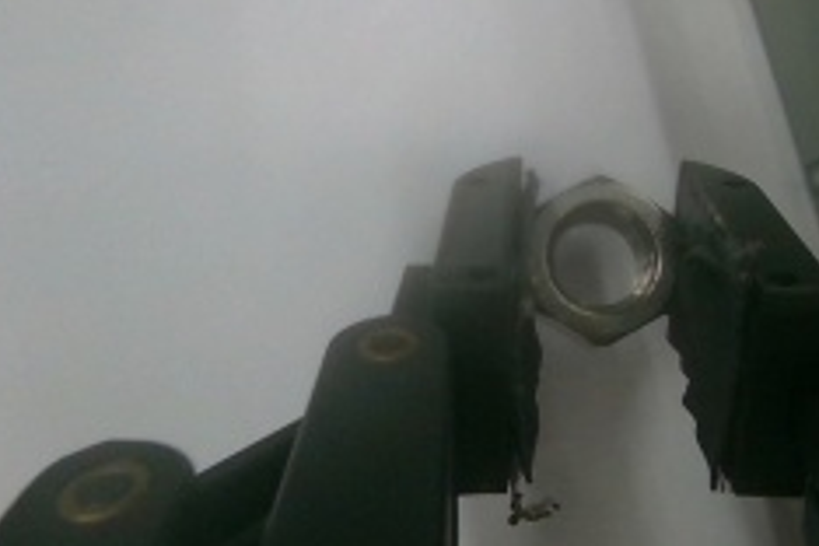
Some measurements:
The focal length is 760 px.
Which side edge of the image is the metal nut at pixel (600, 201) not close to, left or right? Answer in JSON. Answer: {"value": "left"}
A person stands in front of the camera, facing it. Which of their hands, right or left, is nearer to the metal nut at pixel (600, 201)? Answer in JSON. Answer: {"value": "left"}
